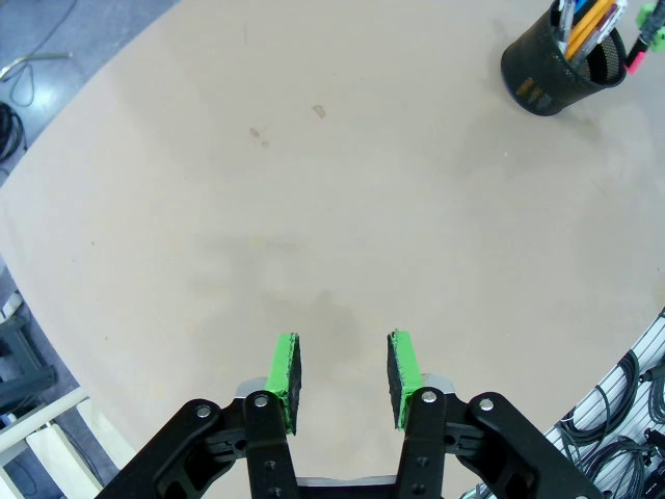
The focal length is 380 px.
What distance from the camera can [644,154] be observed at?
0.306 metres

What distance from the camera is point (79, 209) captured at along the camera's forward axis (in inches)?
12.34

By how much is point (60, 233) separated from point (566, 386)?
0.554 m

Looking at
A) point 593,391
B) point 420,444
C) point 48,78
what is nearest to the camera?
point 420,444

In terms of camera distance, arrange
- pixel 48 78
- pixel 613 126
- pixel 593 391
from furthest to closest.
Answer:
pixel 48 78
pixel 593 391
pixel 613 126

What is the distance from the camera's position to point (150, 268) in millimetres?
319

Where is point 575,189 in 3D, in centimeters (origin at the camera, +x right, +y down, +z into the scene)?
(23.7, -6.3, 31.1)

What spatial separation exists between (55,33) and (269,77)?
1373 millimetres

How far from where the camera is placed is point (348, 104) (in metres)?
0.306

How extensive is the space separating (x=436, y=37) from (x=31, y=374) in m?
1.517

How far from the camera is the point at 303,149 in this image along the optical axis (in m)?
0.310

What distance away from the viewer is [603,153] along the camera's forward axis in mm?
307

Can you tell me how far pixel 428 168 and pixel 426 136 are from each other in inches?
1.12

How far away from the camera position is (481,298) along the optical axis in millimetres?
321

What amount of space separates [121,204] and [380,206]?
9.41 inches

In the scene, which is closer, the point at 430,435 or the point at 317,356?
the point at 430,435

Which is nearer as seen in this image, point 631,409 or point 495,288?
point 495,288

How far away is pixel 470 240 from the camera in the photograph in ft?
1.039

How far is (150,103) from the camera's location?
305 millimetres

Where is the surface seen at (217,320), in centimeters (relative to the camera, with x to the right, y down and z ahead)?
(-10.2, 5.9, 32.3)

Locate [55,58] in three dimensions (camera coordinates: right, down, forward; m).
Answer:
(-1.008, -0.714, 0.968)

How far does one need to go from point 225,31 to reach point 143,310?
0.272 meters

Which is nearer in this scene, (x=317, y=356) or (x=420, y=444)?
(x=420, y=444)
